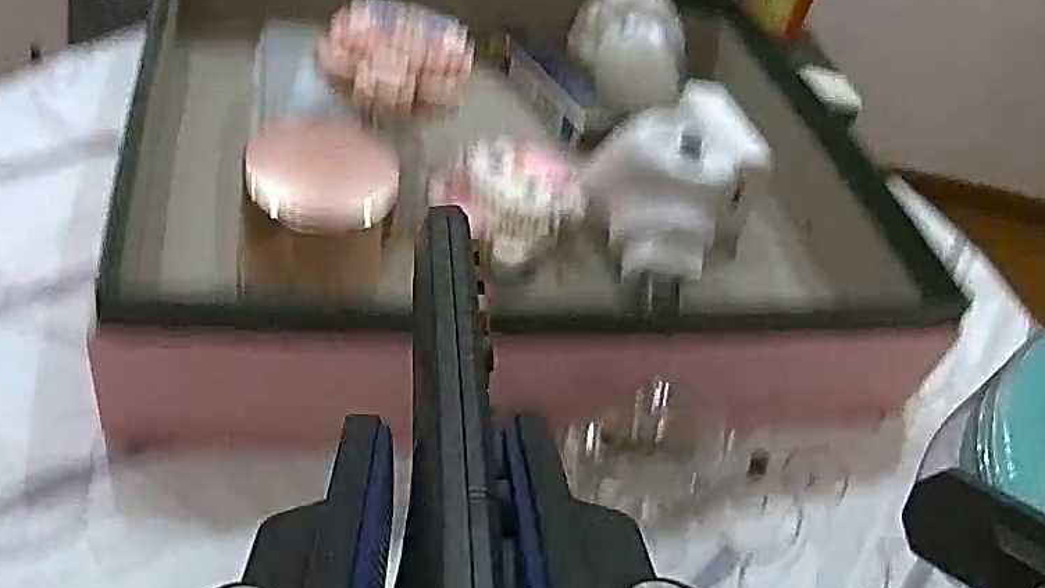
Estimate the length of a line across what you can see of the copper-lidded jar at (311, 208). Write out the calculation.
Actual size ≈ 4.2 cm
Edges: (243, 207), (393, 211)
Size in the image = √((393 - 243)² + (211 - 207)²) = 150 px
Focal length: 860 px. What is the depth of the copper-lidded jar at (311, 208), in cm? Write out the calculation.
Distance = focal length · actual size / size in the image = 860 · 4.2 / 150 = 24.1 cm
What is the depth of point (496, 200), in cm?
28.9
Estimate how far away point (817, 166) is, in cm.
34.4
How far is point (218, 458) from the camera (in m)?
0.23
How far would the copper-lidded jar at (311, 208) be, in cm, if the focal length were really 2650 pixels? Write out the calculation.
Distance = focal length · actual size / size in the image = 2650 · 4.2 / 150 = 74.2 cm
